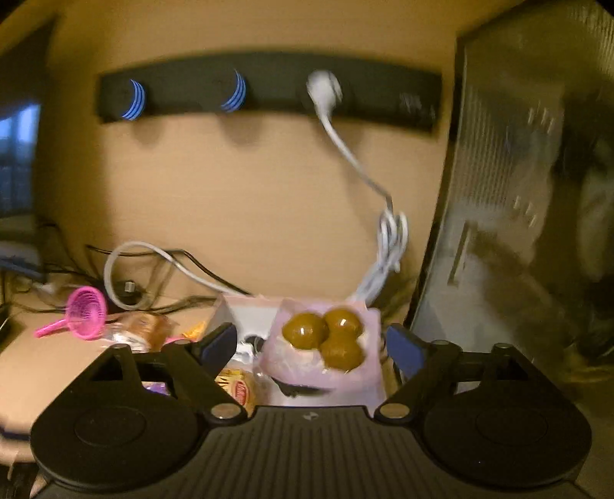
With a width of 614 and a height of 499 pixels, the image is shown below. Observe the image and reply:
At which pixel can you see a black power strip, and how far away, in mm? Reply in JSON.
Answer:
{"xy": [269, 88], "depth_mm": 305}

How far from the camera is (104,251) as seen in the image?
423mm

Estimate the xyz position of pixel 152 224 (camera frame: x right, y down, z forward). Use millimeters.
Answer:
(-252, -61, 403)

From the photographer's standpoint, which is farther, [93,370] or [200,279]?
[200,279]

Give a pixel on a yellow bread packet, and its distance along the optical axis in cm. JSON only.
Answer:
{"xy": [238, 388], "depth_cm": 25.8}

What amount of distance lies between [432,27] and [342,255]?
0.345 m

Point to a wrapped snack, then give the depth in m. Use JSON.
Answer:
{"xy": [142, 330], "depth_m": 0.356}

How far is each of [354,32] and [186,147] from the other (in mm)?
269

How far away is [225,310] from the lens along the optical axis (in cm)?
36.1

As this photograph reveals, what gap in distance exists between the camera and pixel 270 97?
31.2 centimetres

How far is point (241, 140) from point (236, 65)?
0.103 m

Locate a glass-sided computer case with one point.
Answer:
(517, 191)

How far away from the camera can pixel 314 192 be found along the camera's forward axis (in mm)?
374

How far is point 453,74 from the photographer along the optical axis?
279mm

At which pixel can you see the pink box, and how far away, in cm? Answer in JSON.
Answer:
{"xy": [250, 310], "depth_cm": 37.2}

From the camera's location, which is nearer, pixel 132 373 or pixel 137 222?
pixel 132 373

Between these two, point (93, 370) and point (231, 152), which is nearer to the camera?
point (93, 370)

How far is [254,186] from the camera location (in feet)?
1.225

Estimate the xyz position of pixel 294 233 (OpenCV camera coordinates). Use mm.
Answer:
(-26, -42, 398)

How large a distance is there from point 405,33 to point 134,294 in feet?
1.830

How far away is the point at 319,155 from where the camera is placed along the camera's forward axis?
1.160 ft

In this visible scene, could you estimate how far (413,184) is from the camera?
354 millimetres
